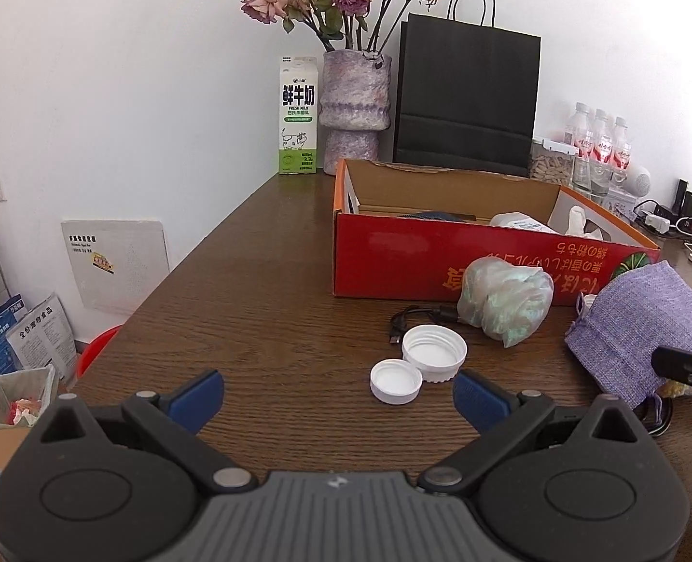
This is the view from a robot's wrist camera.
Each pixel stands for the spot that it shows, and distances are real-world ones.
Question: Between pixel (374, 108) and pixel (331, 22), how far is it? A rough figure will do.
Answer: approximately 7 inches

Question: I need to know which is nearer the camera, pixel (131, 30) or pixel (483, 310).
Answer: pixel (483, 310)

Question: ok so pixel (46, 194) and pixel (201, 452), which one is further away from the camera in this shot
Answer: pixel (46, 194)

